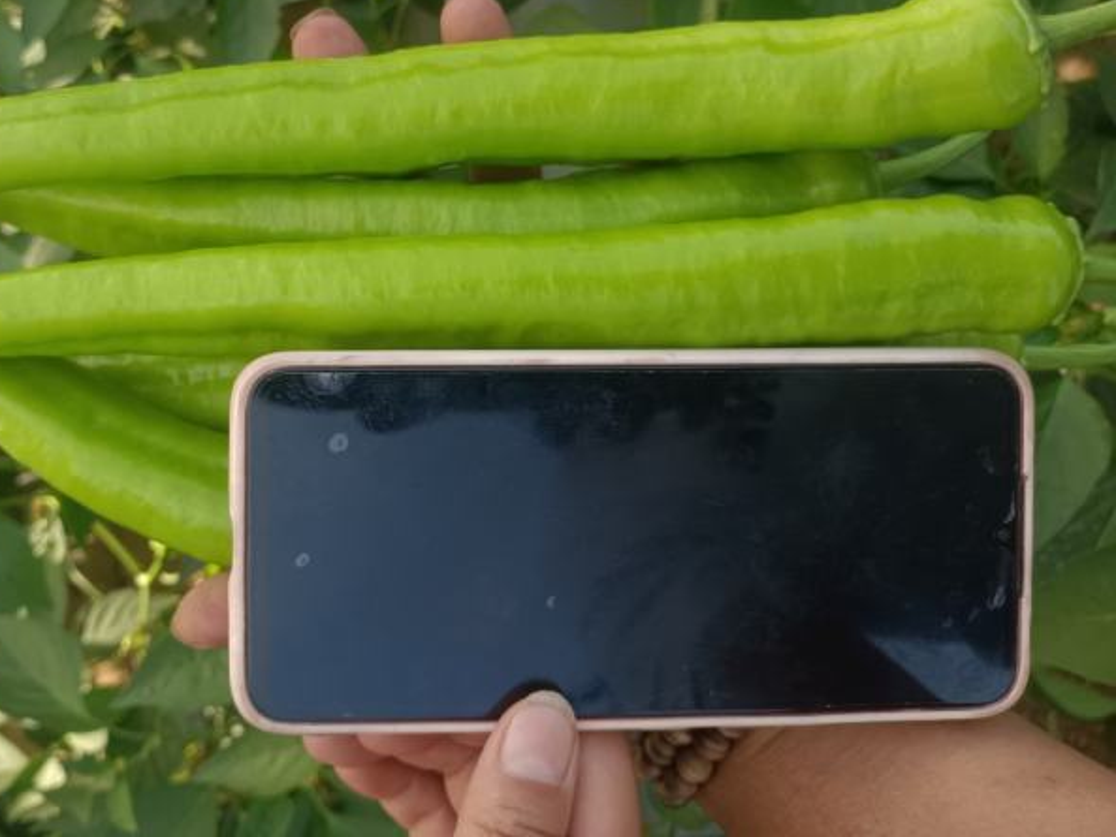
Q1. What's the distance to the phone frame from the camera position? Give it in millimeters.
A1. The phone frame sits about 370 mm away.

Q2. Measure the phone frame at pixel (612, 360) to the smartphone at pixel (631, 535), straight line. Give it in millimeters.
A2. Around 42 mm.

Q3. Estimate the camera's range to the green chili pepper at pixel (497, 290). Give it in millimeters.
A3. Its depth is about 359 mm.

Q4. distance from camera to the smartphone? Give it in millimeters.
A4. Estimated at 384 mm.

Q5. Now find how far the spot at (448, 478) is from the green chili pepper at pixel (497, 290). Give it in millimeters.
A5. Looks like 48 mm.

